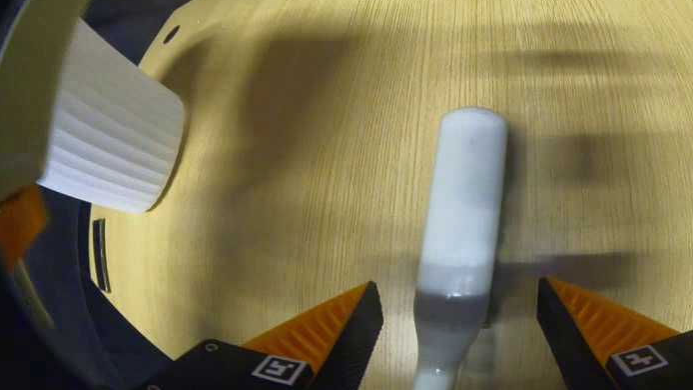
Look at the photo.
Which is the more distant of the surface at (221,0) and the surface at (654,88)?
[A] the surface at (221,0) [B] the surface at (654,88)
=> A
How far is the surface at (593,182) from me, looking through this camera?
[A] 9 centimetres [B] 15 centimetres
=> B
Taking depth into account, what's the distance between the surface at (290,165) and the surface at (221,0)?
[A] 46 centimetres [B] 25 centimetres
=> A
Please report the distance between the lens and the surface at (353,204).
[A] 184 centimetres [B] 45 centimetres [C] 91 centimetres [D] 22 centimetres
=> D
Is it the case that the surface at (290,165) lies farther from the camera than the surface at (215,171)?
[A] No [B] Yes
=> A
